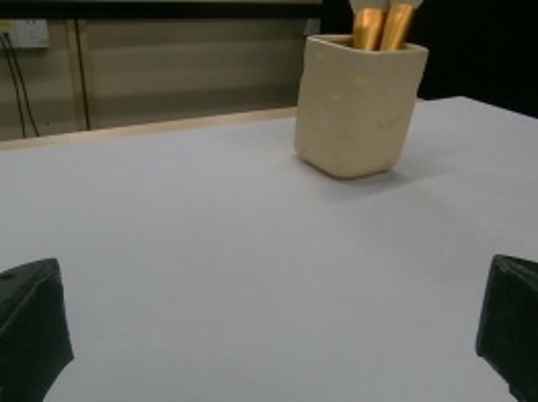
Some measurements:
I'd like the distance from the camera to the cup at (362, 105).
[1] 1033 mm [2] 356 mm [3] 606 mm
2
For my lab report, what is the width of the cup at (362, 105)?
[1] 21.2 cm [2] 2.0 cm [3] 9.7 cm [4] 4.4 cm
3
